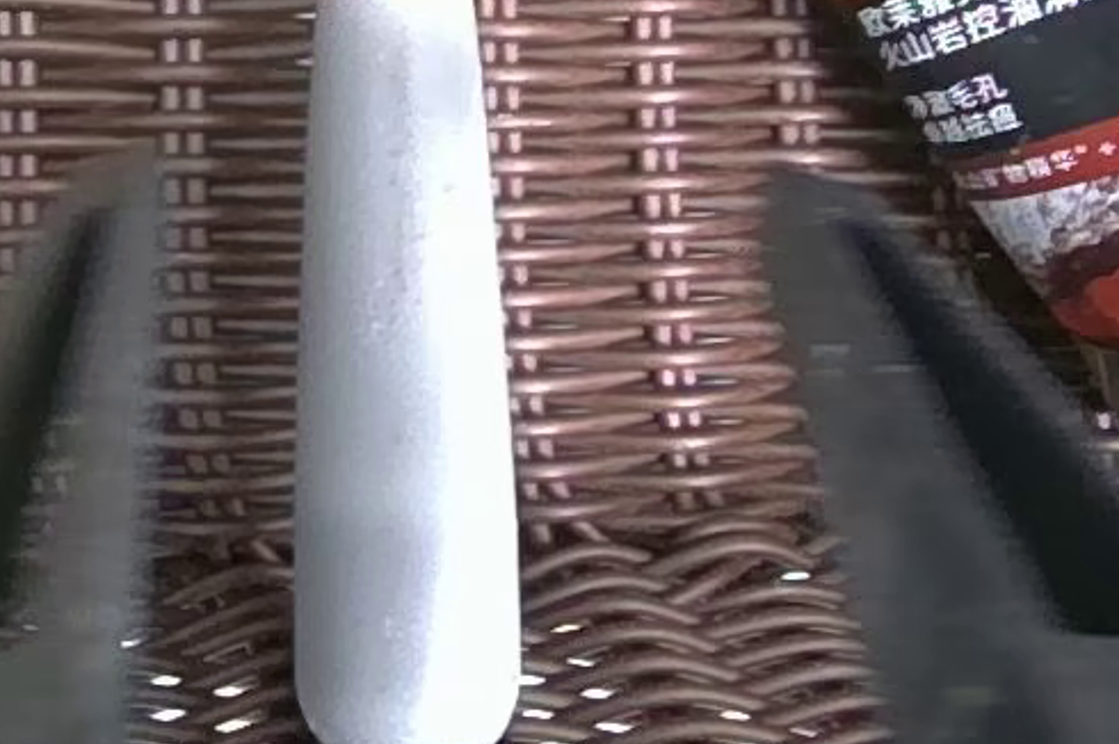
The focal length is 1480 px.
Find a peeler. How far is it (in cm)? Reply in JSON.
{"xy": [405, 589], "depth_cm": 13.9}
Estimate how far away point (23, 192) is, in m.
0.181
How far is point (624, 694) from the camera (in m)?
0.171
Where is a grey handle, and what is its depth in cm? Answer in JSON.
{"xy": [405, 395], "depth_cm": 14.2}
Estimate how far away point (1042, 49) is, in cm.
16.7
